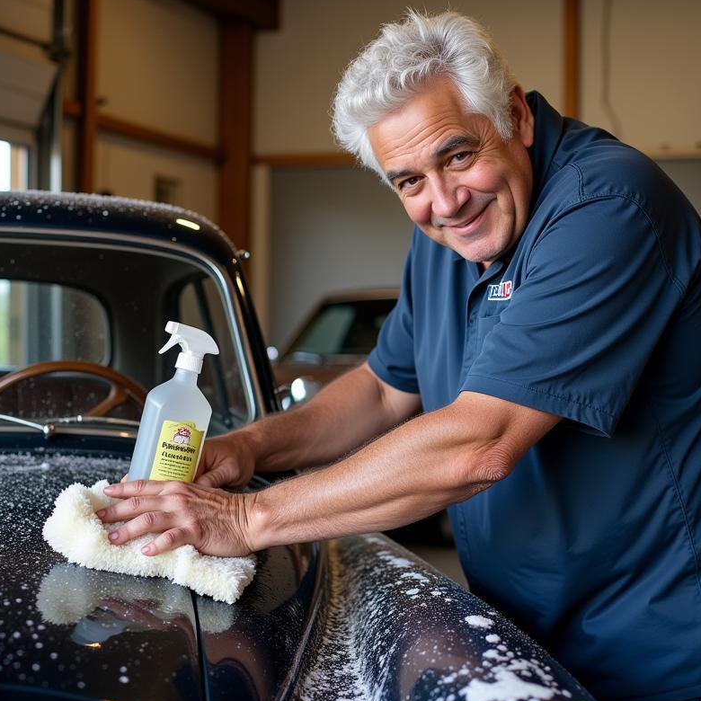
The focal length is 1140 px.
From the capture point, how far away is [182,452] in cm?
173

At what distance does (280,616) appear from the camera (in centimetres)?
167

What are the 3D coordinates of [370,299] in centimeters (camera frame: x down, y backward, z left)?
(-31, -698, -12)

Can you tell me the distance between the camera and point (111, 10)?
31.6 ft

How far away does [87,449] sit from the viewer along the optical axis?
2.20 metres

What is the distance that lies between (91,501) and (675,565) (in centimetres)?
87

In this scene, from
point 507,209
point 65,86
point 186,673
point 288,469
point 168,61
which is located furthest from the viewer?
point 168,61

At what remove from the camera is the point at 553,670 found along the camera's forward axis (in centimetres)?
138

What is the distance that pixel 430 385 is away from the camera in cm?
210

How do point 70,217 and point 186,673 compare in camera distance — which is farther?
point 70,217

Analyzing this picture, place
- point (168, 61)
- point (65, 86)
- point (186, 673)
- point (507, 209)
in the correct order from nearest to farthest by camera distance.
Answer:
point (186, 673)
point (507, 209)
point (65, 86)
point (168, 61)

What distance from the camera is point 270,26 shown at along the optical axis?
11525mm

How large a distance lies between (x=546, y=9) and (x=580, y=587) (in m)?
9.73

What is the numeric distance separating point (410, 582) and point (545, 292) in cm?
56

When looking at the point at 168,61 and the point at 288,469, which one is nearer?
the point at 288,469

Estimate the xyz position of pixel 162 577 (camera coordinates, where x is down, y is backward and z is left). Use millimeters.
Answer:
(325, -1640, 270)

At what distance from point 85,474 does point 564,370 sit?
95cm

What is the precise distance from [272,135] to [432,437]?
10.4 m

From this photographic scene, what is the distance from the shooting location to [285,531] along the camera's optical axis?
163 cm

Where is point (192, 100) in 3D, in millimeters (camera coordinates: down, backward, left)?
(-2428, -11041, 1530)

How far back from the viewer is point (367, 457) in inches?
63.0

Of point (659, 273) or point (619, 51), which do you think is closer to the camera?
point (659, 273)

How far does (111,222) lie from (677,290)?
125cm
